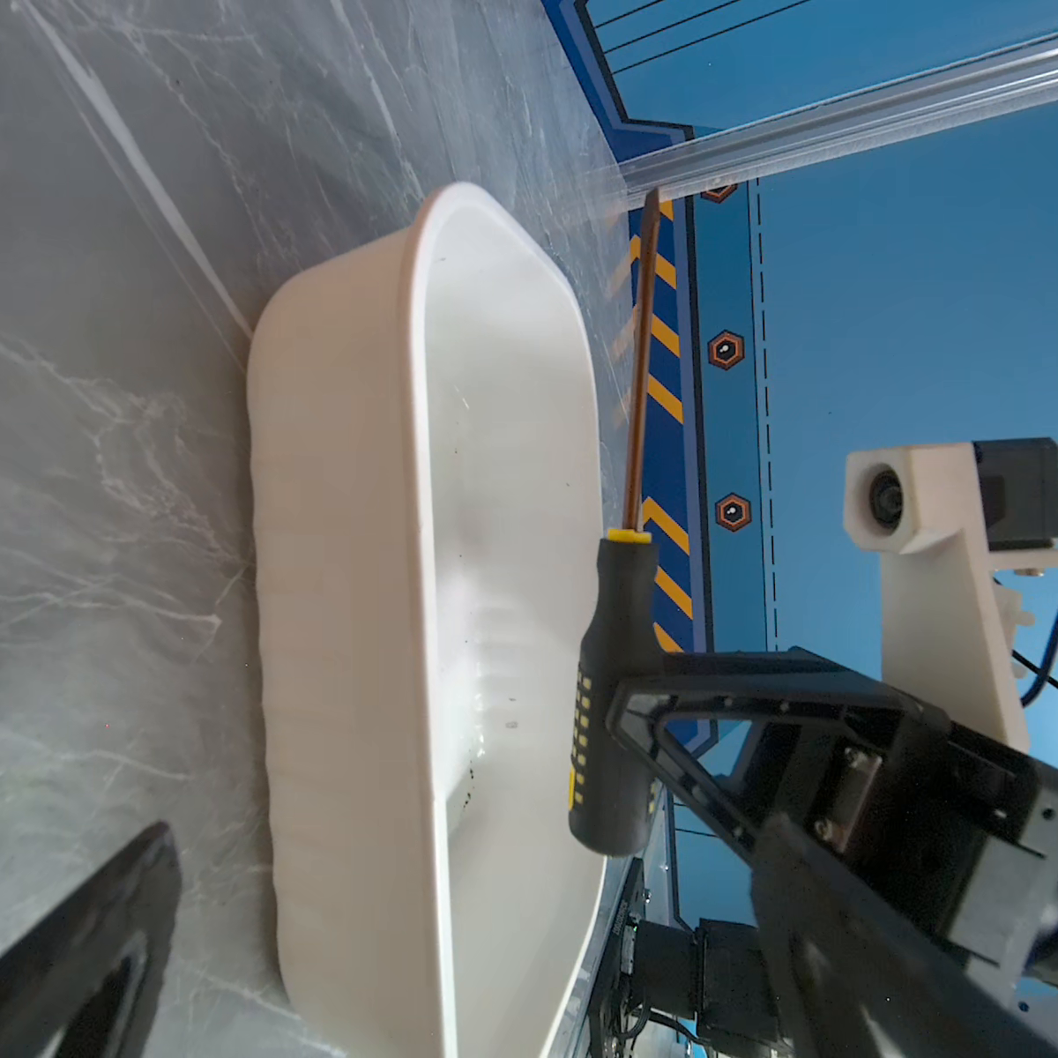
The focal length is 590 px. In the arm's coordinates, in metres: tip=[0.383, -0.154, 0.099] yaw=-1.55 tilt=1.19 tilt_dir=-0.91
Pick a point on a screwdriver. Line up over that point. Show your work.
Screwdriver: at (612, 784)
Spot straight below the gripper: (116, 788)
Error right in the image: about 0.104 m
Error up in the image: about -0.015 m
Image right, in the arm's axes = (cos(yaw), sin(yaw)) = (cos(-1.55), sin(-1.55)) = (0.021, -1.000)
Image up, in the arm's axes = (-sin(yaw), cos(yaw)) = (1.000, 0.021)
Move = error right * image right + error up * image up = 0.104 * (0.021, -1.000) + (-0.015) * (1.000, 0.021) = (-0.013, -0.104) m
New position = tip + move = (0.383, -0.154) + (-0.013, -0.104) = (0.370, -0.258) m
Length of the move = sqrt((-0.013)^2 + (-0.104)^2) = 0.105 m
Already lined up (within 0.02 m)? 0.105 >= 0.02, so no
